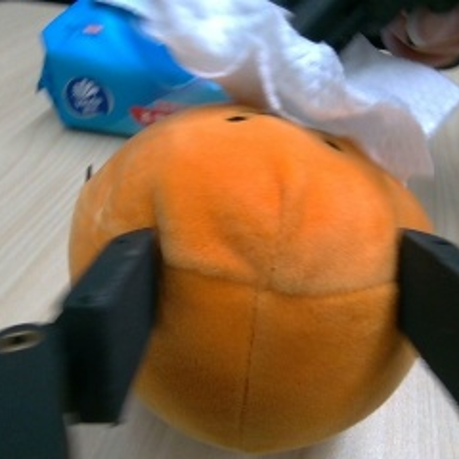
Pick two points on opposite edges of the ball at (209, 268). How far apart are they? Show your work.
Actual size ≈ 8.6 cm
Edge pixels: (74, 223), (400, 332)
Size in pixels = √((400 - 74)² + (332 - 223)²) = 344 px
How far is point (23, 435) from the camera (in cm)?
4.7
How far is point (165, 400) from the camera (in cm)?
9.5
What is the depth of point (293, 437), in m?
0.093
